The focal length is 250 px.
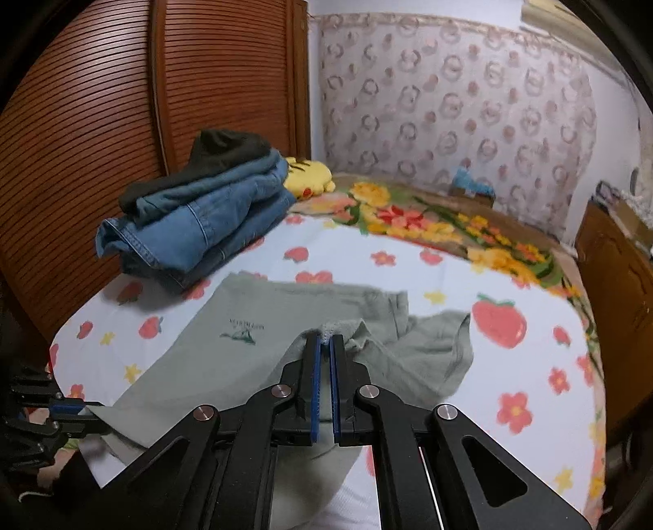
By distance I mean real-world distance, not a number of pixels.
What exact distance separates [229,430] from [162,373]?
0.598ft

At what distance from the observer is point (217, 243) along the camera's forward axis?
299mm

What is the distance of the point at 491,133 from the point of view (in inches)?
52.00

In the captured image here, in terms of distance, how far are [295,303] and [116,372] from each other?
218 mm

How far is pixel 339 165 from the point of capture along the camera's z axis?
2.168 meters

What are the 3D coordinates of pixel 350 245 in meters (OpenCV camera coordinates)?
(0.037, -0.049, 0.361)

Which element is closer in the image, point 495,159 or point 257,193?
point 257,193

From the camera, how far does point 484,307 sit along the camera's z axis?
26.0 cm

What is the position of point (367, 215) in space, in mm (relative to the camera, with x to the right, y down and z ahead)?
(181, -268, 1033)

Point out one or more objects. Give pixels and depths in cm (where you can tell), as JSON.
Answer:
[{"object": "yellow plush", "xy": [308, 177], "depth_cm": 108.0}, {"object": "wooden slatted doors", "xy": [102, 114]}]

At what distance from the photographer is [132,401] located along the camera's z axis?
0.156 m

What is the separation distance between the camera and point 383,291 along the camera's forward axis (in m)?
0.277

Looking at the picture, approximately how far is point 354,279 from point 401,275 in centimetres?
6.1

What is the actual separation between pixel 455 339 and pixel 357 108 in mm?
2126

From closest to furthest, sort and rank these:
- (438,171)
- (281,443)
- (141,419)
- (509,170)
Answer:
1. (281,443)
2. (141,419)
3. (509,170)
4. (438,171)

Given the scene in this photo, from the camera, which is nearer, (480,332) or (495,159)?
(480,332)

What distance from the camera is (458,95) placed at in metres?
1.287

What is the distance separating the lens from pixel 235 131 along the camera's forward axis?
32.3 cm
